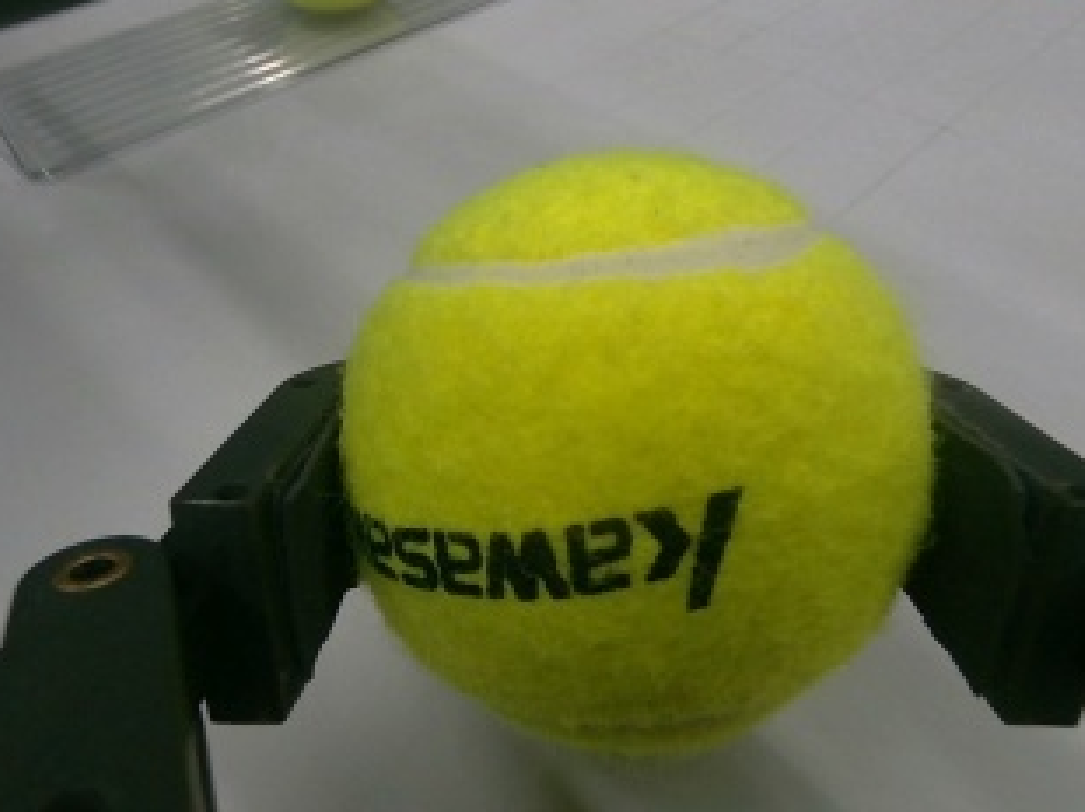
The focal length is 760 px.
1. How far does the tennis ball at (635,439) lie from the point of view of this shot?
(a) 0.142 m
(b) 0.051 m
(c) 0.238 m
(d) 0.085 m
b
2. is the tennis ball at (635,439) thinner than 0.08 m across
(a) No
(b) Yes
b
